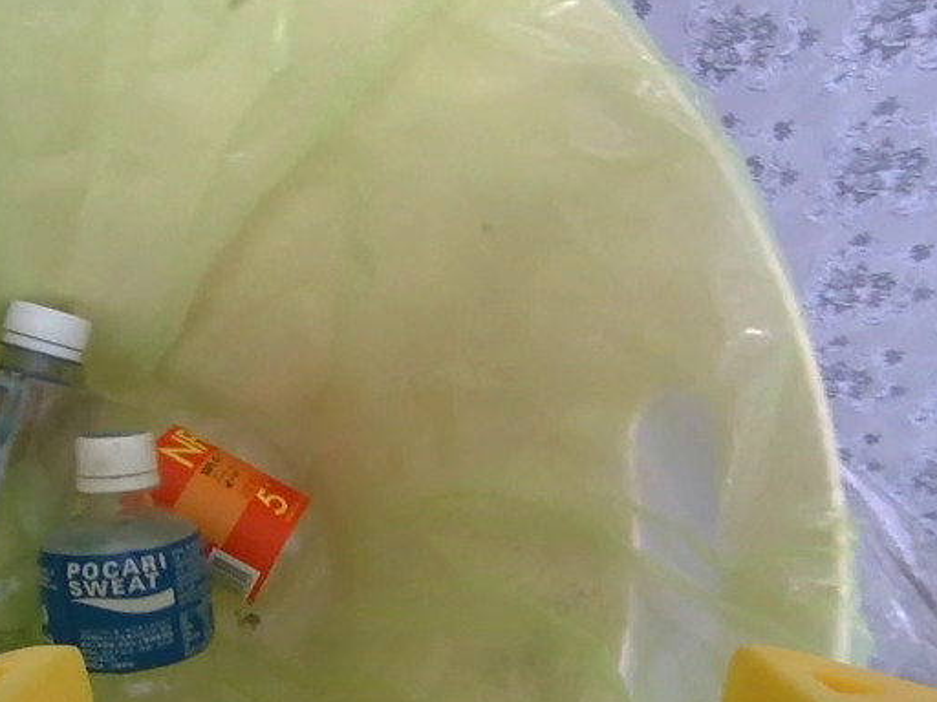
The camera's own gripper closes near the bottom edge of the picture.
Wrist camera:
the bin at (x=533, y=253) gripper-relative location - 3 cm right, then 3 cm up, then 13 cm forward
